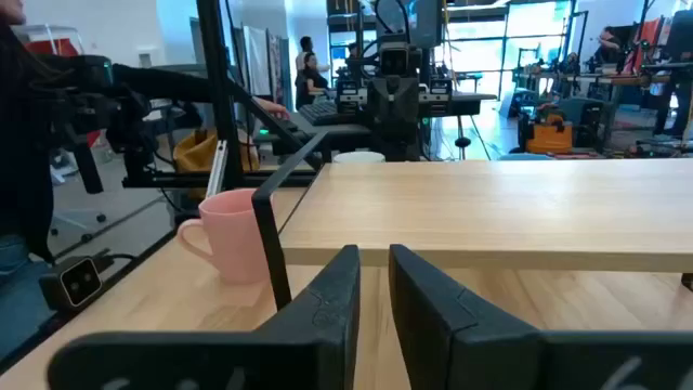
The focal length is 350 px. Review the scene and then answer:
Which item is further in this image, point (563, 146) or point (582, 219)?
point (563, 146)

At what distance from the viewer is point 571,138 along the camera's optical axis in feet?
10.09

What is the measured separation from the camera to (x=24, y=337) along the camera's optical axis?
0.36 metres

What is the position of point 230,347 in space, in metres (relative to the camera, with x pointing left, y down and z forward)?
(0.012, 0.015, 0.035)

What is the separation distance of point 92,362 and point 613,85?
3.96m

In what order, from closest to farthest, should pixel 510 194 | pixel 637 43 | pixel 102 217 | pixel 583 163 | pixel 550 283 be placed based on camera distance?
pixel 510 194 < pixel 583 163 < pixel 550 283 < pixel 102 217 < pixel 637 43

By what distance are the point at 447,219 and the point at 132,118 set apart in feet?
2.40

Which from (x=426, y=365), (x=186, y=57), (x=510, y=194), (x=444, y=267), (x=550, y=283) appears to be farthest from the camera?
(x=186, y=57)

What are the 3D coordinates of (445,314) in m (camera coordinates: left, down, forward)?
(-0.018, 0.022, 0.065)

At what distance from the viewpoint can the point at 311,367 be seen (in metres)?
0.04

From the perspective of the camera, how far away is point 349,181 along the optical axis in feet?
1.03

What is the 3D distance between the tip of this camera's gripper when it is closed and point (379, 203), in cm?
16.0

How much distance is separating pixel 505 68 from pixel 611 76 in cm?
121.1

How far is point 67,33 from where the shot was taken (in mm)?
3196

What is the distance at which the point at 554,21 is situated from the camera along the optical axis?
383.3 centimetres

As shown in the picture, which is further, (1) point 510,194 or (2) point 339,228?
(1) point 510,194

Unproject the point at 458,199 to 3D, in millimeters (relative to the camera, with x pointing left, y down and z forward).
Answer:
(-87, 3, 272)

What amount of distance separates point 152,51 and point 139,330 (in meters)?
4.17

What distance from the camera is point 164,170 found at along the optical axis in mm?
870

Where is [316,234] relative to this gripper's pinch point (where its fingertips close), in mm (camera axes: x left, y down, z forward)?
(29, 5, 114)

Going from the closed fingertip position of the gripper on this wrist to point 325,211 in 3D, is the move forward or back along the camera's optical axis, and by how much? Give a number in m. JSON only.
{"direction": "forward", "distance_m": 0.147}

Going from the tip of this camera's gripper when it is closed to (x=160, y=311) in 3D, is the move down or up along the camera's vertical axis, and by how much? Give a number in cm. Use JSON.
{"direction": "down", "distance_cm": 10.4}

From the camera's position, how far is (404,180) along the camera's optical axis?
317 millimetres

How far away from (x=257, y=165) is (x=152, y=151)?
0.24m

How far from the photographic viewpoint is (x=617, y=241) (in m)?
0.20

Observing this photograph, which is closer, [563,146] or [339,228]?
[339,228]

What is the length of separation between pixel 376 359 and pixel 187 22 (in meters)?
4.54
